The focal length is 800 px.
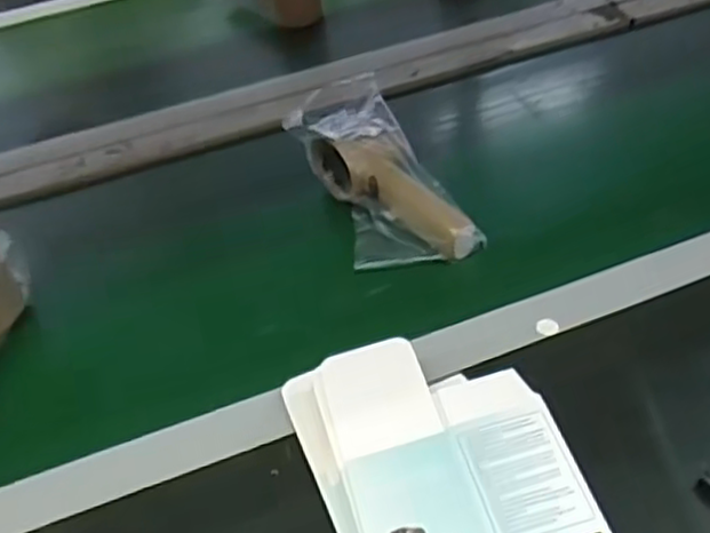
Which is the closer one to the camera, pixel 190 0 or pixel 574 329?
pixel 574 329

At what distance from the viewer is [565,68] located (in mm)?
775

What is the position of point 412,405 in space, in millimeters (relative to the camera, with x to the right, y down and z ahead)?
(32, 79, 453)

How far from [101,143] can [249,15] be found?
0.972 ft

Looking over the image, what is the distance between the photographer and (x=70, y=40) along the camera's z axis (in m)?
1.109

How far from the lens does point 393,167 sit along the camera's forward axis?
24.29 inches

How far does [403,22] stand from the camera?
1246mm

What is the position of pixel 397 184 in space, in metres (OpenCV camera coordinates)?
(0.033, -0.063, 0.618)

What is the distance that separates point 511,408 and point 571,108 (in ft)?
1.249

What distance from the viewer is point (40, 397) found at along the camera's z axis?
1.817ft

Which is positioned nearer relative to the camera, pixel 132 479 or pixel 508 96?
pixel 132 479

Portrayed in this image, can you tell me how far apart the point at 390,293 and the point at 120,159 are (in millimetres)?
302

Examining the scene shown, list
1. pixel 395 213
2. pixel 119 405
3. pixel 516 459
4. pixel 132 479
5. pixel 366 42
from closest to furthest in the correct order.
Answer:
pixel 516 459 < pixel 132 479 < pixel 119 405 < pixel 395 213 < pixel 366 42

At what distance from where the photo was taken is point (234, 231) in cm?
88.2

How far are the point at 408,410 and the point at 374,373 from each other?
0.109ft

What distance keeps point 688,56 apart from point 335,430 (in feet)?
1.779

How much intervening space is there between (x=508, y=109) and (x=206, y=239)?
1.167 feet

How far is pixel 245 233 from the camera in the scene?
2.902 feet

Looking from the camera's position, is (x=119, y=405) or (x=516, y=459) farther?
(x=119, y=405)

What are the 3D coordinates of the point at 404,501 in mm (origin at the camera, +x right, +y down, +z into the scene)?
(25, 121, 413)

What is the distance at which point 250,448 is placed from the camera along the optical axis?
489 millimetres

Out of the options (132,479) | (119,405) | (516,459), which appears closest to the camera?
(516,459)

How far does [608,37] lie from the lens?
0.812 meters
